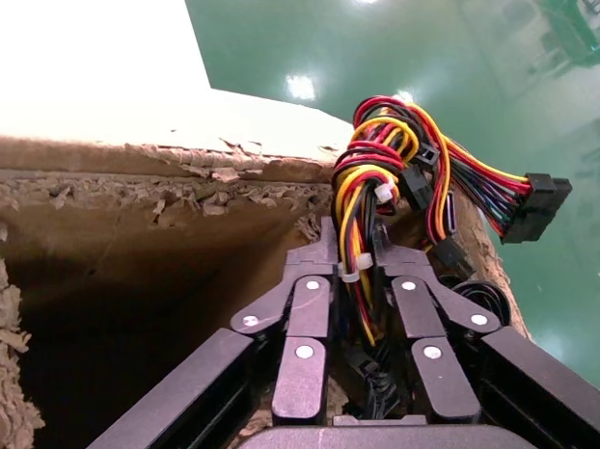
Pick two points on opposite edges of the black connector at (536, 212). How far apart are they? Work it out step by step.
True span: about 3.0 cm
Endpoints: (525, 240), (550, 178)
Span in the image = sqrt((550 - 525)^2 + (240 - 178)^2) = 67 px
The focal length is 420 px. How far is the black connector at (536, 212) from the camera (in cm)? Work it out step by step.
Distance = focal length * true span / span in the image = 420 * 3.0 / 67 = 18.8 cm
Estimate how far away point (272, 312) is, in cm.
10.5
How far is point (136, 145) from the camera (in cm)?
12.6
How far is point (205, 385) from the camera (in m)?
0.083
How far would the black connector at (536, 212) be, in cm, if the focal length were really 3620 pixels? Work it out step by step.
Distance = focal length * true span / span in the image = 3620 * 3.0 / 67 = 162.1 cm
